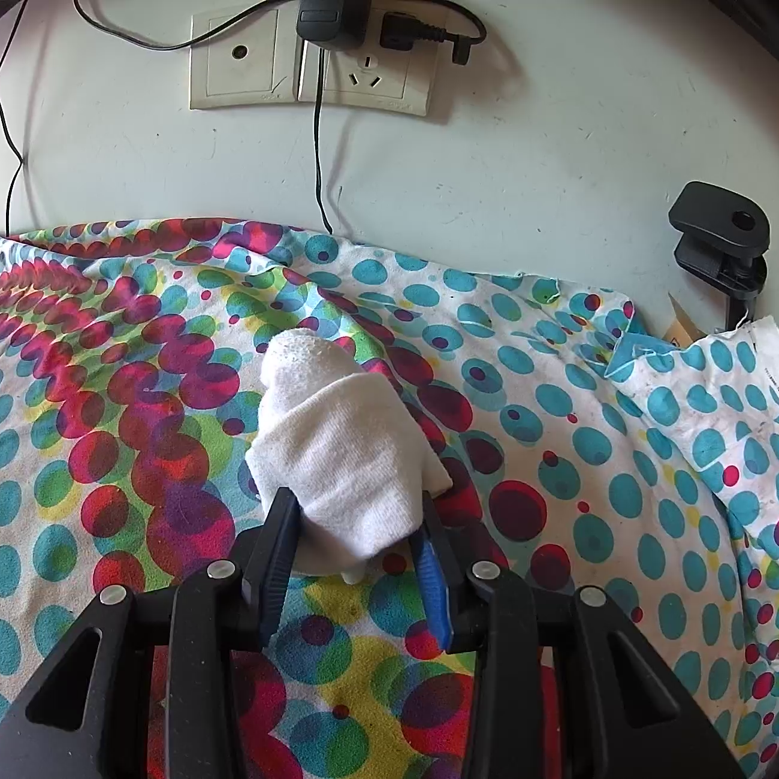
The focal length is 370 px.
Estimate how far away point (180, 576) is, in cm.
11.1
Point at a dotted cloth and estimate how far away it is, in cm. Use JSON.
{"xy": [54, 455], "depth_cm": 13.3}
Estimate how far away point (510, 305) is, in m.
0.240
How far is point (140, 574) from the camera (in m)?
0.108
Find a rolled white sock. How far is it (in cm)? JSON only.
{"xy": [330, 443], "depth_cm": 10.7}
